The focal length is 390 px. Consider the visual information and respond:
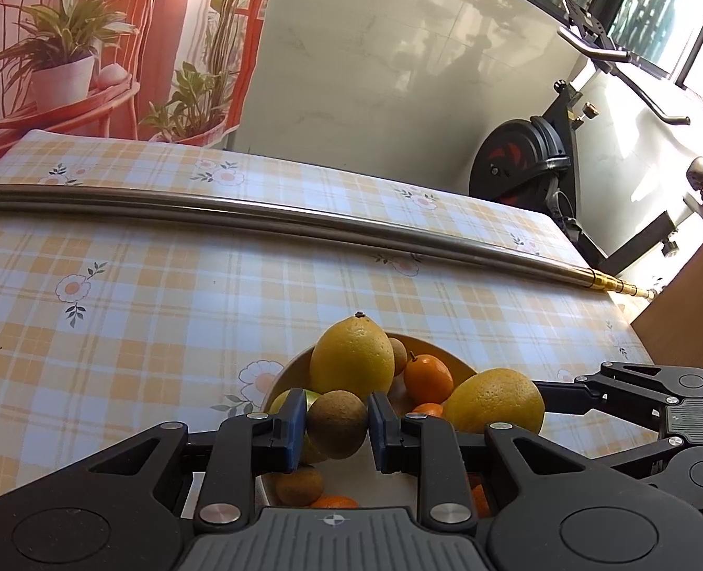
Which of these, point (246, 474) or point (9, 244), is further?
point (9, 244)

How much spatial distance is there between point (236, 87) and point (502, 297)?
1024mm

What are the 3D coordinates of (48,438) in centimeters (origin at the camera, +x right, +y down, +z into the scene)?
(-18.9, 9.4, 17.6)

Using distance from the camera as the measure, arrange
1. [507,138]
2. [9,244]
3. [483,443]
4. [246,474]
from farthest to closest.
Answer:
[507,138]
[9,244]
[483,443]
[246,474]

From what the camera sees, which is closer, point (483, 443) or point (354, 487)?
point (483, 443)

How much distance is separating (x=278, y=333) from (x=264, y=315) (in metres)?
0.021

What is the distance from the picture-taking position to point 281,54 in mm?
1188

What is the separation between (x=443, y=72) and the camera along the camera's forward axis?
4.448ft

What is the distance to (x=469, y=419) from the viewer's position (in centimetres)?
19.8

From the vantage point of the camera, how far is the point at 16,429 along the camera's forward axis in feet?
0.552

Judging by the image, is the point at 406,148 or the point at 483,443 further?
the point at 406,148

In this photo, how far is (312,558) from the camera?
48 millimetres

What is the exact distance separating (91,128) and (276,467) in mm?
794

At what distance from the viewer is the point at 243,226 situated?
0.366m

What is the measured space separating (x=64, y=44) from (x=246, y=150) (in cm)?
100.0

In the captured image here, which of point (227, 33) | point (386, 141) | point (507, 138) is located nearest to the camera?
point (227, 33)

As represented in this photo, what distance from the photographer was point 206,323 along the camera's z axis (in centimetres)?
28.4

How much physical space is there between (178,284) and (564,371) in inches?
15.72

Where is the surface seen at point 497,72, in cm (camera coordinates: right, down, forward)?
(61.5, -89.4, 137.9)

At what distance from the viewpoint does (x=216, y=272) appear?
324 mm

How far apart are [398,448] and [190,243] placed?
300 mm

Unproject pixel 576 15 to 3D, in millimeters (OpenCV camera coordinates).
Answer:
(753, -906, 903)

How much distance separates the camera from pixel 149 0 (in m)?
0.549
